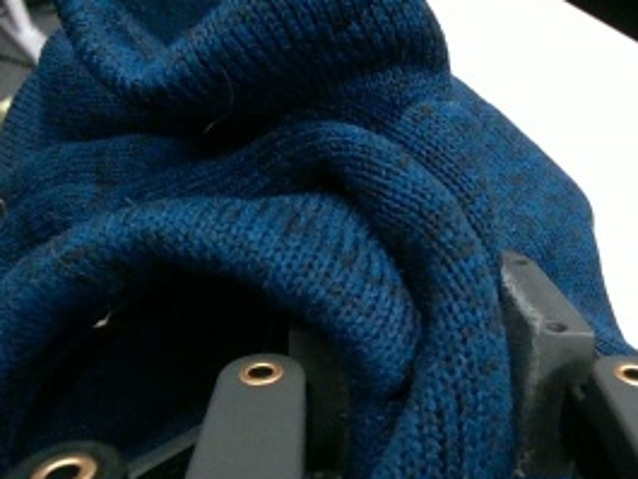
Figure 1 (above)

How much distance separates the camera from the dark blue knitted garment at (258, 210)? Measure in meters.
approximately 0.082 m
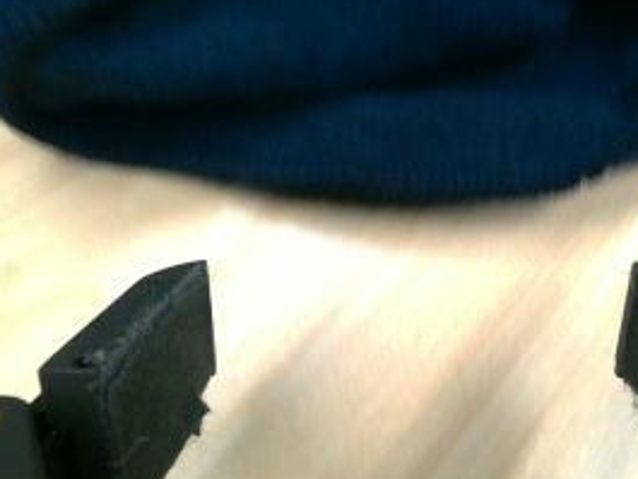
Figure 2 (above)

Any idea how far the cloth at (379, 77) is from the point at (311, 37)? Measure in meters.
approximately 0.022 m
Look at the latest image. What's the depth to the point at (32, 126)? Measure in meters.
approximately 0.154 m
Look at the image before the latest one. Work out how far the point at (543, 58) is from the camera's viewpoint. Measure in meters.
approximately 0.561 m
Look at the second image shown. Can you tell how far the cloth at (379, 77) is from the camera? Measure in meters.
approximately 0.150 m
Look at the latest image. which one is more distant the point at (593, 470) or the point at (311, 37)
the point at (311, 37)
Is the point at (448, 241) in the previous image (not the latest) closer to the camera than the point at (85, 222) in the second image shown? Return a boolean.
true
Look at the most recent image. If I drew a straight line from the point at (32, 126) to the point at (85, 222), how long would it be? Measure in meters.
approximately 0.036 m
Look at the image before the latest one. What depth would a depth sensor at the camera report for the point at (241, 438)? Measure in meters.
approximately 0.061 m
